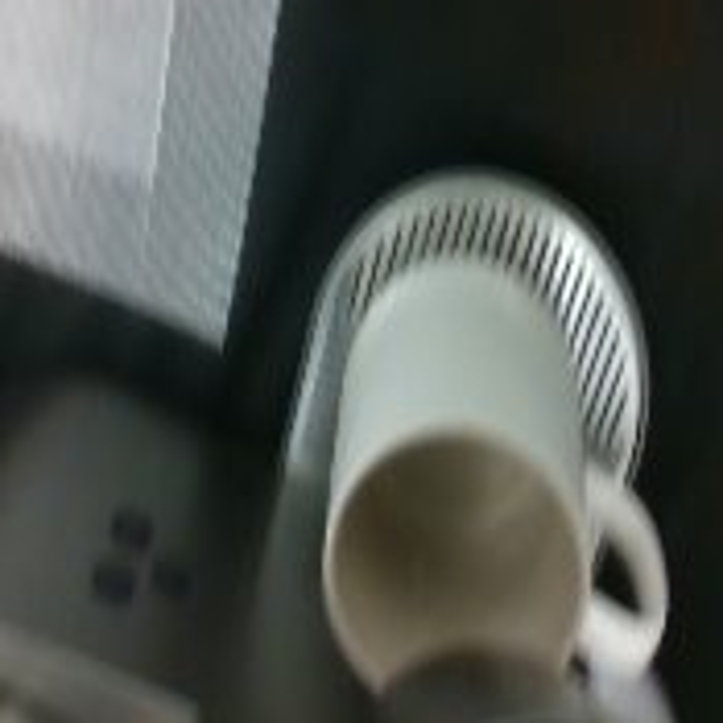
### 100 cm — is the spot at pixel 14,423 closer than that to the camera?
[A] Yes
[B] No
[A] Yes

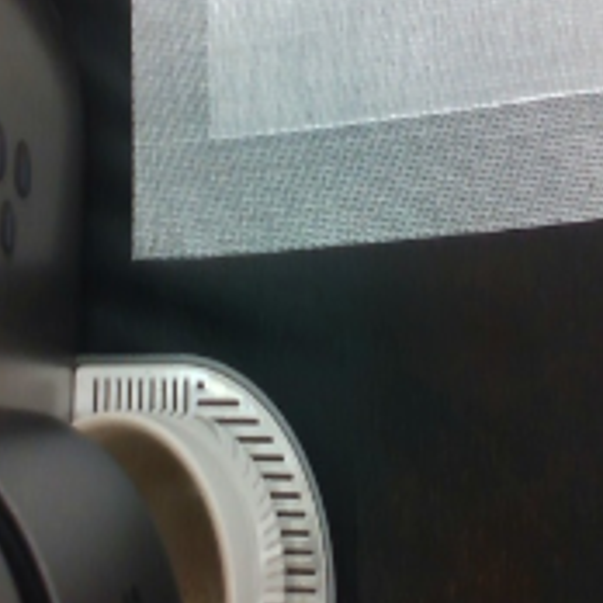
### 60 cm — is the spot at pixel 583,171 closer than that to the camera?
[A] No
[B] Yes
[B] Yes

